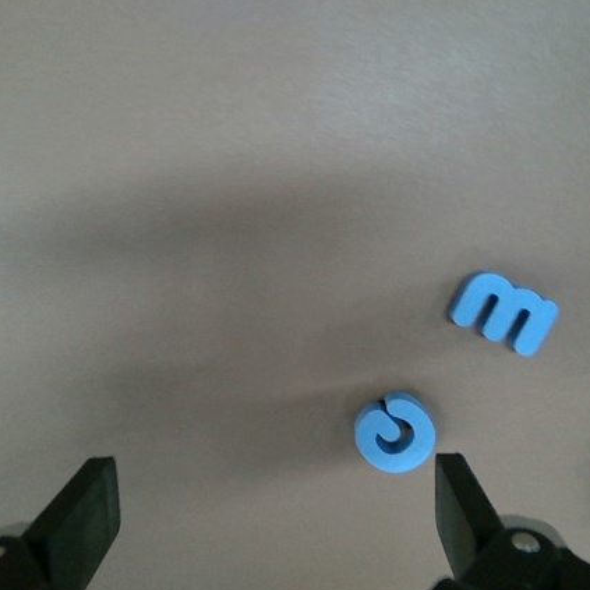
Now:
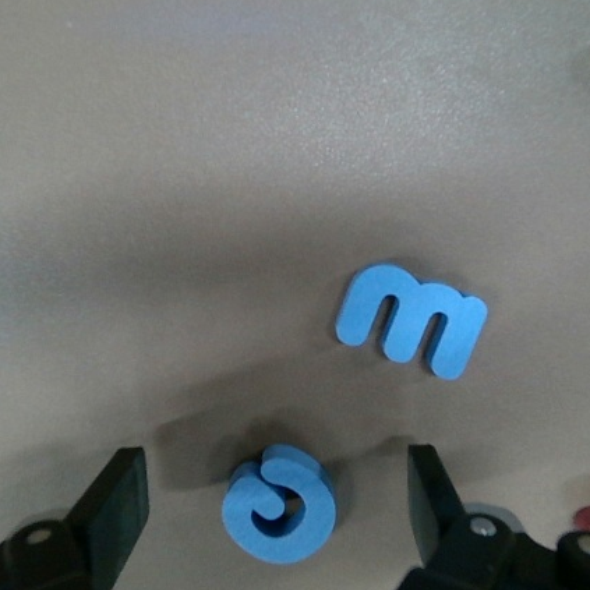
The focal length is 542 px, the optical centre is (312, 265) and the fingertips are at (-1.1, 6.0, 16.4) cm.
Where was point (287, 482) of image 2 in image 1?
[404, 416]
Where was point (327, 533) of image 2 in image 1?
[428, 452]
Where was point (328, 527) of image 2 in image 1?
[429, 448]
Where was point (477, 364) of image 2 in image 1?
[545, 347]
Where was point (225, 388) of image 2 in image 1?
[366, 348]
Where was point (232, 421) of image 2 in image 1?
[365, 372]
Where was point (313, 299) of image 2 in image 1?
[433, 291]
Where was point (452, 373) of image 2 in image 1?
[527, 351]
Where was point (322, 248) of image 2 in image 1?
[442, 255]
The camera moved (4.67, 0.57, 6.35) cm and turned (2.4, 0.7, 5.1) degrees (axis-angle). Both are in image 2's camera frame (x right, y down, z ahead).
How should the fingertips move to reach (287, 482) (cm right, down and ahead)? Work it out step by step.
Same point in image 1: (404, 416)
Lens distortion: small
Corrected for the turn = (404, 416) rotated by (-2.4, -0.7, -5.1) degrees = (412, 432)
Shift in x = 412 − 287 = 125 px
Pixels from centre = 412 − 312 = 100 px
Depth = (focal length × move right − pixels from centre × move ahead) ÷ shift = (542 × 4.67 − 100 × 6.35) ÷ 125 = (2531.14 − 635) ÷ 125 = 1896.14 ÷ 125 = 15.2 cm
Right of the camera = (x − centre x) × depth ÷ focal length = (287 − 312) × 15.2 ÷ 542 = -0.7 cm
Down from the camera = (y − centre y) × depth ÷ focal length = (482 − 265) × 15.2 ÷ 542 = 6.1 cm
Offset = (right, down, depth) − fingertips = (-0.7, 6.1, 15.2) − (-1.1, 6.0, 16.4) = (0.4, 0.1, -1.2) cm
Would the fingertips close on that exact spot? yes
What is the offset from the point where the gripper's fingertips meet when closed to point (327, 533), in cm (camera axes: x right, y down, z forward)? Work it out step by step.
Same point in image 1: (428, 452)
Lens distortion: small
Corrected for the turn = (428, 452) rotated by (-2.4, -0.7, -5.1) degrees = (440, 466)
Shift in x = 440 − 327 = 113 px
Pixels from centre = 440 − 312 = 128 px
Depth = (focal length × move right − pixels from centre × move ahead) ÷ shift = (542 × 4.67 − 128 × 6.35) ÷ 113 = (2531.14 − 812.8) ÷ 113 = 1718.34 ÷ 113 = 15.2 cm
Right of the camera = (x − centre x) × depth ÷ focal length = (327 − 312) × 15.2 ÷ 542 = 0.4 cm
Down from the camera = (y − centre y) × depth ÷ focal length = (533 − 265) × 15.2 ÷ 542 = 7.5 cm
Offset = (right, down, depth) − fingertips = (0.4, 7.5, 15.2) − (-1.1, 6.0, 16.4) = (1.5, 1.5, -1.2) cm
Would the fingertips close on that exact spot? maybe
